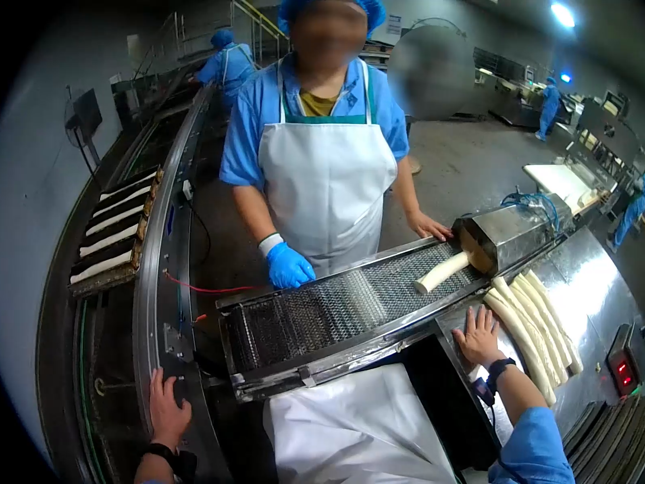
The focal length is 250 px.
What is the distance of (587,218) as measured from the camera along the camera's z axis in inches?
33.57

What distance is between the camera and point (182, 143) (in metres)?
1.290

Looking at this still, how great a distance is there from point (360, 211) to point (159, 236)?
704mm

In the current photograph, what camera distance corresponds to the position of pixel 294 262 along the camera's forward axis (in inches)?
24.16

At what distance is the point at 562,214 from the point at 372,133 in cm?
91.7

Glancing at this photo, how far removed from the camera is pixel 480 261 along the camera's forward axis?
0.621m

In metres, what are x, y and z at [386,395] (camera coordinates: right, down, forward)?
(0.161, 0.412, 0.558)

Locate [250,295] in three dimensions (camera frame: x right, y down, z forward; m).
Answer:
(-0.206, 0.150, 0.672)

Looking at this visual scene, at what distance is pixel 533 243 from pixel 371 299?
608 millimetres

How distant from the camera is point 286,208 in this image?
2.078 ft

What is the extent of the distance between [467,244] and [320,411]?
25.28 inches

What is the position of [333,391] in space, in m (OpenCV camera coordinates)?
(0.021, 0.425, 0.615)

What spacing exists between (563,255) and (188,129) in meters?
2.332

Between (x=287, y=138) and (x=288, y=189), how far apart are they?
12.6cm

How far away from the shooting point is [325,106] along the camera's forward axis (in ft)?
1.608

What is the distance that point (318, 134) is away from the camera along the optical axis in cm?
49.7

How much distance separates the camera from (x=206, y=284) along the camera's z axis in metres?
1.900

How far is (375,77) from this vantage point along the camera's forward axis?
1.650ft
